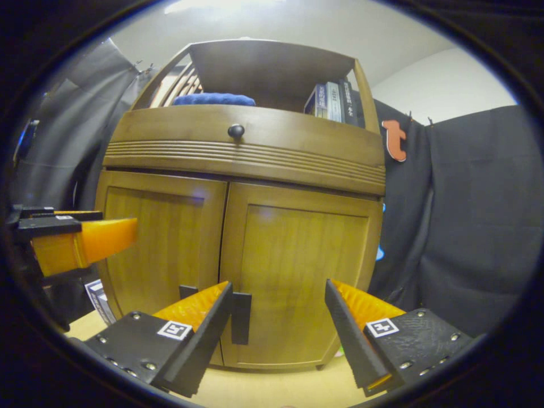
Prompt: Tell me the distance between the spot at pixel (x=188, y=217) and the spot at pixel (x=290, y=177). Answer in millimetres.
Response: Roughly 159 millimetres in a straight line.

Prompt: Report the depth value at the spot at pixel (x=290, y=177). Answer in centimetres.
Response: Roughly 25.4 centimetres from the viewpoint.

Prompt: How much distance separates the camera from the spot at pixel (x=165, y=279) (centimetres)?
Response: I'd estimate 22.6 centimetres.

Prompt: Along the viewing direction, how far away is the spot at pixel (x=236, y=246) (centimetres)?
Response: 24.1 centimetres, roughly.

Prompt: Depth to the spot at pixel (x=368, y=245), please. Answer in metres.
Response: Maybe 0.259 metres.

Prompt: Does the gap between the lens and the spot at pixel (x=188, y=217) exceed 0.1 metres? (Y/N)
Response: Y.

